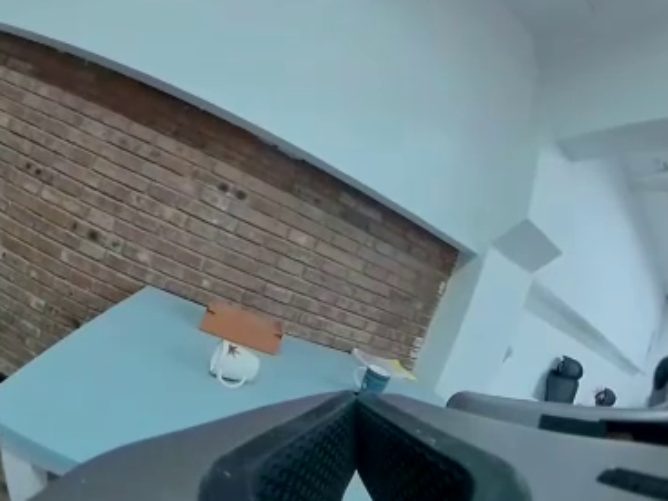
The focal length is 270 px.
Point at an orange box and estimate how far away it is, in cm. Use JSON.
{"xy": [244, 327], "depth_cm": 76.7}
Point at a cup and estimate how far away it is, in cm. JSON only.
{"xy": [373, 380], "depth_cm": 75.1}
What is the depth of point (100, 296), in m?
0.797
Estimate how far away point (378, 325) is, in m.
1.225
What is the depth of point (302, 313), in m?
1.089
